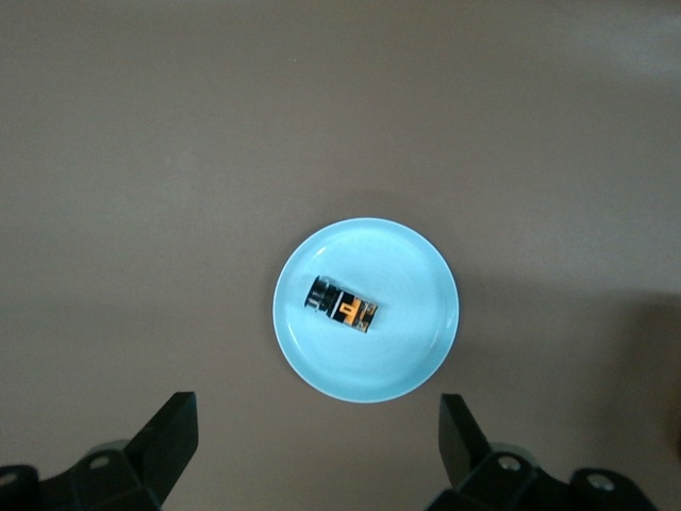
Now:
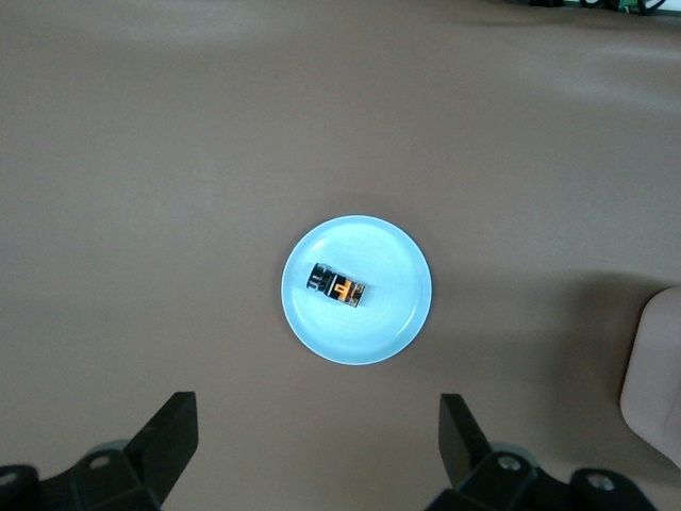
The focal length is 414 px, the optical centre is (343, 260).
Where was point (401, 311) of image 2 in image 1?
[420, 336]
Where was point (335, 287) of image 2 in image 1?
[341, 308]
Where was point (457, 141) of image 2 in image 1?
[492, 128]
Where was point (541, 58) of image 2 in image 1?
[597, 28]
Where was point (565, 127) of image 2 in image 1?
[624, 114]
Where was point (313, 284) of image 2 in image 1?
[313, 303]
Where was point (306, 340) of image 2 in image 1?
[303, 370]
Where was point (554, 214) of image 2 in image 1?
[608, 221]
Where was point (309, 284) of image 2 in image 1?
[307, 302]
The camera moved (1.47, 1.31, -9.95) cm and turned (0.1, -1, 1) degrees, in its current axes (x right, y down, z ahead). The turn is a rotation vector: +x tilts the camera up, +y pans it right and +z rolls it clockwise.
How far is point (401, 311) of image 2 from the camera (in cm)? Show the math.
Match in image 1: (420, 336)
Lens distortion: small
With the camera's turn undone = (420, 336) rotated by (-0.1, 1, -1) degrees = (429, 336)
Parallax in x = 429 − 401 = 28 px
Pixels from centre = 429 − 343 = 86 px
Depth = (focal length × move right − pixels from centre × move ahead) / parallax = (414 × 1.47 − 86 × (-9.95)) / 28 = (608.58 − (-855.7)) / 28 = 1464.28 / 28 = 52.3 cm
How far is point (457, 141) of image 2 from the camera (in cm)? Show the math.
Match in image 1: (492, 128)
Lens distortion: small
With the camera's turn undone = (492, 128) rotated by (-0.1, 1, -1) degrees = (498, 125)
Parallax in x = 498 − 457 = 41 px
Pixels from centre = 498 − 343 = 155 px
Depth = (focal length × move right − pixels from centre × move ahead) / parallax = (414 × 1.47 − 155 × (-9.95)) / 41 = (608.58 − (-1542.25)) / 41 = 2150.83 / 41 = 52.5 cm
